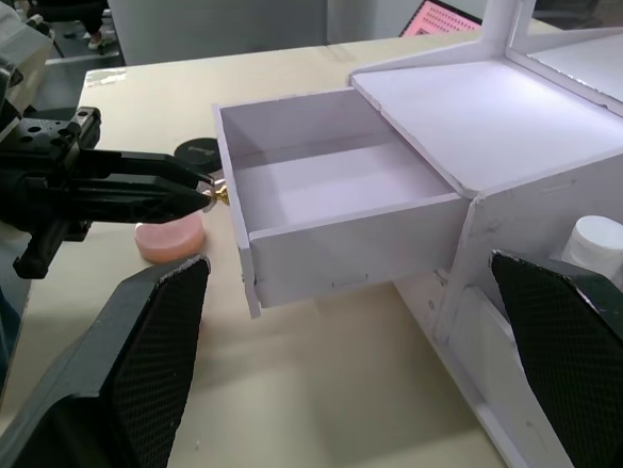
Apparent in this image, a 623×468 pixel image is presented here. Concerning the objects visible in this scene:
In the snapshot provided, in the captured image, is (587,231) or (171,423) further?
(587,231)

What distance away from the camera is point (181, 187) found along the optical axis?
222 millimetres

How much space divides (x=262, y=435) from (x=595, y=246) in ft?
0.612

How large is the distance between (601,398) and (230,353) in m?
0.225

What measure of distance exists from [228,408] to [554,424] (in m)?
0.193

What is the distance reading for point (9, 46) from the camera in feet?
0.537

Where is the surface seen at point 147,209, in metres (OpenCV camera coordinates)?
(-0.085, -0.013, 0.216)

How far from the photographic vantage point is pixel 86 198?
0.209m

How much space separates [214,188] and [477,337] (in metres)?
0.164

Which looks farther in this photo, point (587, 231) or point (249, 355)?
point (249, 355)

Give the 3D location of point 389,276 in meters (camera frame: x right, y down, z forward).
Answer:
(0.041, 0.022, 0.218)

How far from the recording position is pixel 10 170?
20.0 cm

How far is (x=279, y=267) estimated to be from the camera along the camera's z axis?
0.192 metres

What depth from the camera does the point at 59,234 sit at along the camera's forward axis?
0.214m

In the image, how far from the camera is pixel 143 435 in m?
0.066

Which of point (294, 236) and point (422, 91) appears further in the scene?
point (422, 91)

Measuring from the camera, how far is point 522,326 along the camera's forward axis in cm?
9.1

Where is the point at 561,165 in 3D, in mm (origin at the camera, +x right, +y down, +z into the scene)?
(118, -32, 194)

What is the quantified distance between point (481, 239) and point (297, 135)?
157 millimetres

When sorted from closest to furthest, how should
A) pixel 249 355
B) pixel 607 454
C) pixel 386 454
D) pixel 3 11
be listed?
pixel 607 454, pixel 3 11, pixel 386 454, pixel 249 355

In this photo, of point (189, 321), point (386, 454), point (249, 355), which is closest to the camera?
point (189, 321)

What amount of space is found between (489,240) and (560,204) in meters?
0.040

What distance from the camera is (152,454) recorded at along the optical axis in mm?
69
